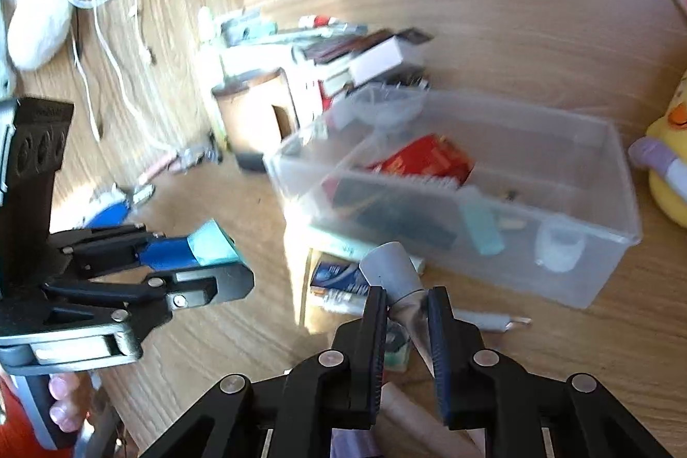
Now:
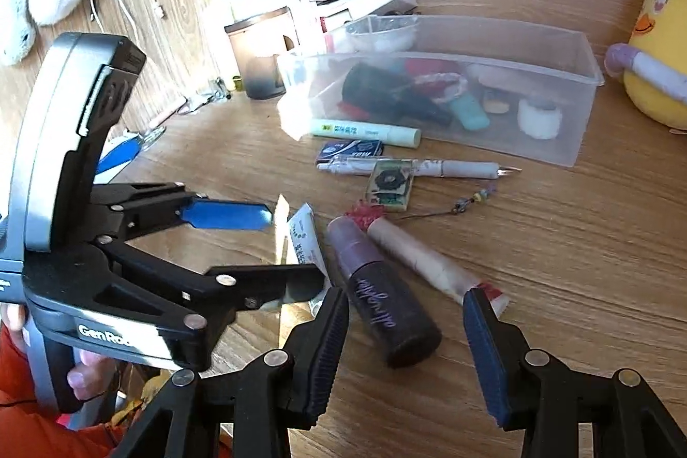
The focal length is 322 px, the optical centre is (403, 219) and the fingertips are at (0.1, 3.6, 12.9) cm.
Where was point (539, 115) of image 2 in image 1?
[559, 248]
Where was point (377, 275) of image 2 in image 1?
out of view
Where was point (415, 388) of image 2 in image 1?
out of view
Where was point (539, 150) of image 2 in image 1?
[555, 284]
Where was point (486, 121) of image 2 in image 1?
[500, 246]
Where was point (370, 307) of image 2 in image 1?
out of view
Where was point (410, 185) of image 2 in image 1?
[410, 346]
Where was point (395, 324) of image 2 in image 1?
out of view
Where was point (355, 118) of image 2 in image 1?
[352, 231]
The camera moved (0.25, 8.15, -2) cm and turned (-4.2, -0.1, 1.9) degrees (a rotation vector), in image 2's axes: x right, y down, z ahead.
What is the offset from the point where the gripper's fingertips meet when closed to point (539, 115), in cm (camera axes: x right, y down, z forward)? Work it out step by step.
Same point in image 1: (559, 248)
Lens distortion: too large to triangulate
Estimated depth: about 19.5 cm
Right of the camera: about 9.2 cm
Down from the camera: about -7.0 cm
Offset = (right, down, depth) - fingertips = (9.2, -7.0, 19.5) - (0.1, 3.6, 12.9) = (9.1, -10.6, 6.6) cm
Between the fingers? no
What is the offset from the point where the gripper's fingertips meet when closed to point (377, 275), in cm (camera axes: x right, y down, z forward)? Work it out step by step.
Same point in image 1: out of view, so can't triangulate
Estimated depth: about 13.9 cm
Right of the camera = (x - centre x) * depth / focal length = (377 - 403) * 13.9 / 322 = -1.1 cm
Down from the camera = (y - centre y) * depth / focal length = (275 - 219) * 13.9 / 322 = 2.4 cm
Offset = (right, down, depth) - fingertips = (-1.1, 2.4, 13.9) - (0.1, 3.6, 12.9) = (-1.2, -1.2, 1.0) cm
Between the fingers? maybe
